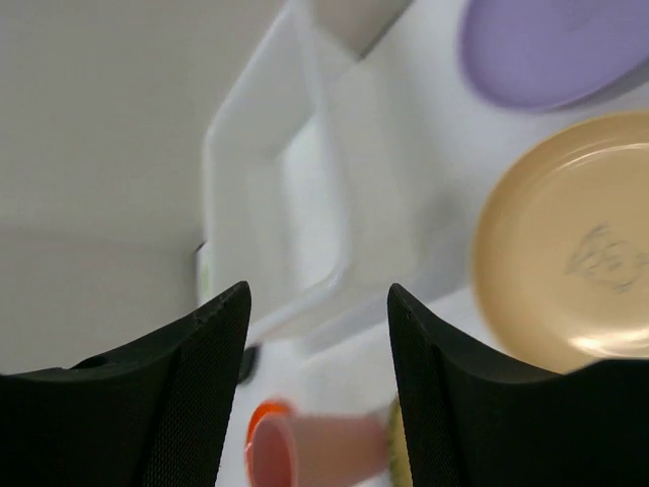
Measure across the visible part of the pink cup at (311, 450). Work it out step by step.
Physical size ≈ 14.1 cm
Edges: (251, 450), (387, 450)
Apparent size = 387 - 251 = 136 px
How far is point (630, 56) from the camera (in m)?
0.288
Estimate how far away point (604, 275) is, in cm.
28.0
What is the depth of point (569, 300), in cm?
29.6
